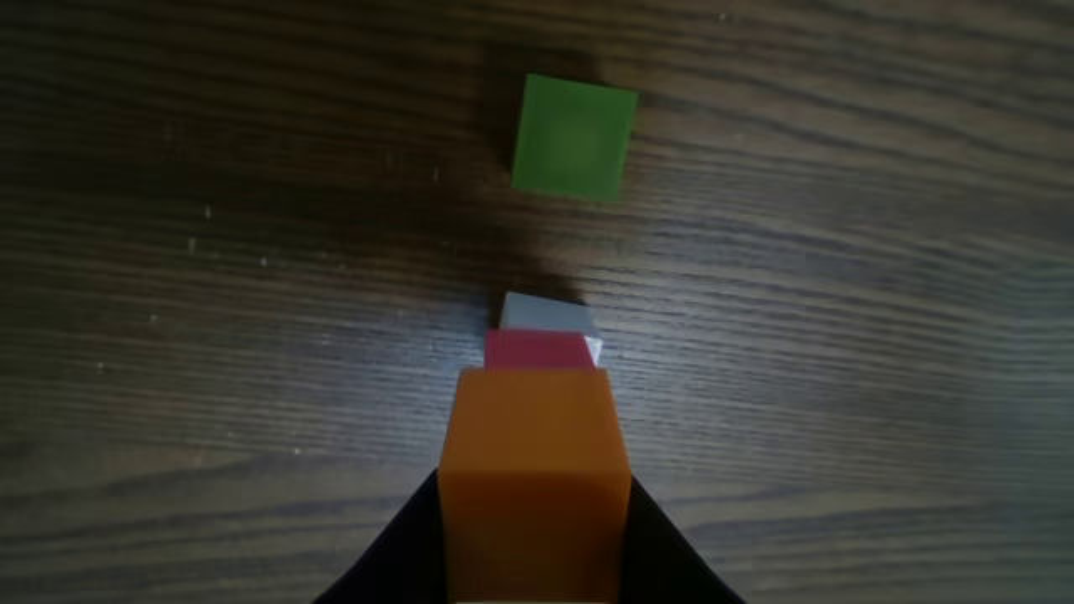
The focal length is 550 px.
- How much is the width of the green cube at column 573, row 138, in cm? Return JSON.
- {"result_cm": 2.6}
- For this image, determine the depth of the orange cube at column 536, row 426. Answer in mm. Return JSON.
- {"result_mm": 81}
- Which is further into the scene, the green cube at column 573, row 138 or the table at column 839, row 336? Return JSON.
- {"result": "table"}
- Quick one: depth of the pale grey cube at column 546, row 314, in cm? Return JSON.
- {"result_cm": 15.7}
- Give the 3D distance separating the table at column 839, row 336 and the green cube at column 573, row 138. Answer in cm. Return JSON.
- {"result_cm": 11.7}
